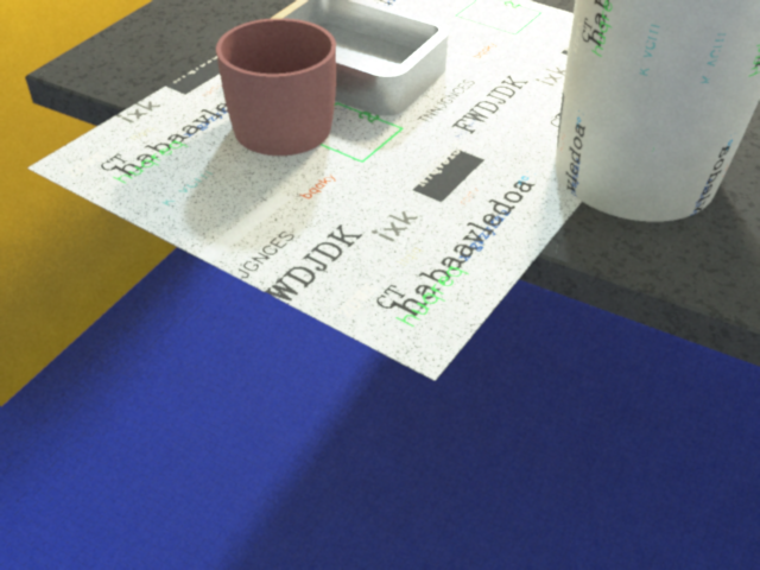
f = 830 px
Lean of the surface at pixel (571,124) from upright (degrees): 4°
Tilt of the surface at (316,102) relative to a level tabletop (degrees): 87°
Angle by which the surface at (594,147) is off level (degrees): 86°
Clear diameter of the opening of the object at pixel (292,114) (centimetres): 8.1 centimeters
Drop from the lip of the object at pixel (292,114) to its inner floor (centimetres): 6.8 centimeters
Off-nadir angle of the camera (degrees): 46°
